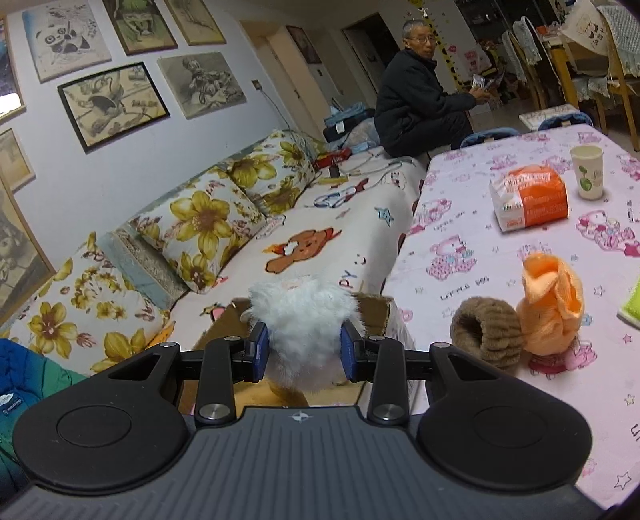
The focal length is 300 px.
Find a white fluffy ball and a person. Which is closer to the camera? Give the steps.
White fluffy ball: pixel (304, 316), depth ≈ 11.6 cm
Person: pixel (420, 92), depth ≈ 101.3 cm
Comparison: 11.6 < 101.3
Closer to the camera: white fluffy ball
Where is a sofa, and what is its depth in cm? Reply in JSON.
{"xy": [312, 240], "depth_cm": 82.0}
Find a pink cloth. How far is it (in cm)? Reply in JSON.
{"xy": [460, 224], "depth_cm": 36.7}
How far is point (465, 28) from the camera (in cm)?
228.7
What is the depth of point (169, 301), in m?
0.888
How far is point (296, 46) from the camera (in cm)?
229.0
